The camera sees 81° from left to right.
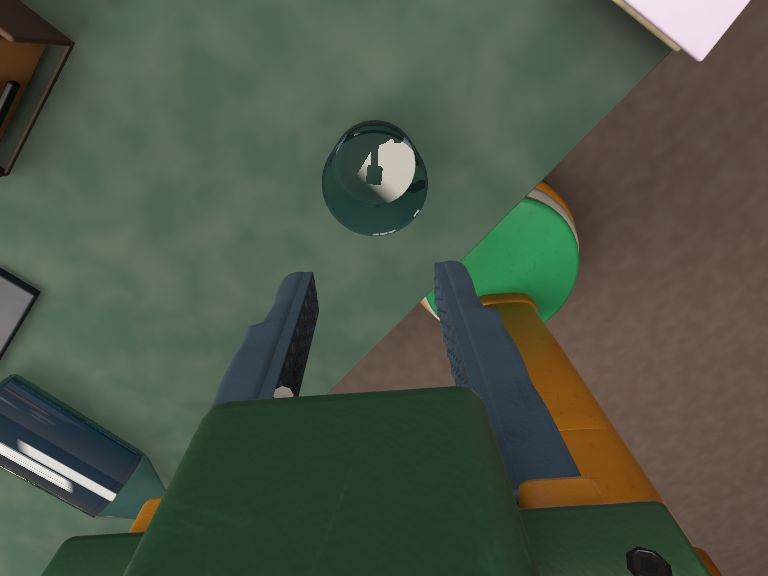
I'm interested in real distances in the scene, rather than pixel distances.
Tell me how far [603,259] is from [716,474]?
995mm

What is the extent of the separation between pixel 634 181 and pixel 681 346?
55.5 cm

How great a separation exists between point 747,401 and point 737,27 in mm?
1105

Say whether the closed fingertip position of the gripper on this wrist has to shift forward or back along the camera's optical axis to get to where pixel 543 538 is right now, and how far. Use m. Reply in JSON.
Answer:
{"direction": "back", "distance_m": 0.113}

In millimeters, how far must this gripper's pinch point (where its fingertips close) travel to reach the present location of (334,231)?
216

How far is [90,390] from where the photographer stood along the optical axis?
0.443 metres

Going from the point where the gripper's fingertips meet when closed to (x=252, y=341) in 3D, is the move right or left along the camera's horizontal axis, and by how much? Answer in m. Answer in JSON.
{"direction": "left", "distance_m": 0.033}

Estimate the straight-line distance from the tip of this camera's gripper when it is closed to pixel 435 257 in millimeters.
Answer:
225

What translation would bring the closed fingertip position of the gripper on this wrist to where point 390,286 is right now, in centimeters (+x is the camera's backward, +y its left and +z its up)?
(-23.0, -0.9, 0.1)

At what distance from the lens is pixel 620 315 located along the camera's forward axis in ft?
4.249

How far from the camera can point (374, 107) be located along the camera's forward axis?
1.098 feet

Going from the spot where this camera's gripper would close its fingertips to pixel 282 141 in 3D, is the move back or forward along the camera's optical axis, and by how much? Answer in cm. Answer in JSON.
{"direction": "forward", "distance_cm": 17.5}

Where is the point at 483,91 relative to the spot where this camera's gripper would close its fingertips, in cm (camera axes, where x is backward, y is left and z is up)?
(-16.2, -7.6, 14.3)

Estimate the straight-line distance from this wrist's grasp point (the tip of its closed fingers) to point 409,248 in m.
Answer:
0.219

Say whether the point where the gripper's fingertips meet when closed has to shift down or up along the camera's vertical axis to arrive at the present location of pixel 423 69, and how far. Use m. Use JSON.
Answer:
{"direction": "up", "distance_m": 0.156}

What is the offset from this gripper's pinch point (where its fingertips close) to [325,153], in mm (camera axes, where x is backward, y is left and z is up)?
(-180, 42, 103)

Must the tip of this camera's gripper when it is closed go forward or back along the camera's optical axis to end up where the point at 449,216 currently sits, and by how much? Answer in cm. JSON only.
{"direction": "forward", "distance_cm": 20.3}

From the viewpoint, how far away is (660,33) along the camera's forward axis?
0.298m

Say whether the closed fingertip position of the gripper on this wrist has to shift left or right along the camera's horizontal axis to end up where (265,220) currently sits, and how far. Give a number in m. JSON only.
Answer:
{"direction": "left", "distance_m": 0.094}

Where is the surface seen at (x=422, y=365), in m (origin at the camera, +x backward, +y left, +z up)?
(-1.359, -0.116, -0.233)
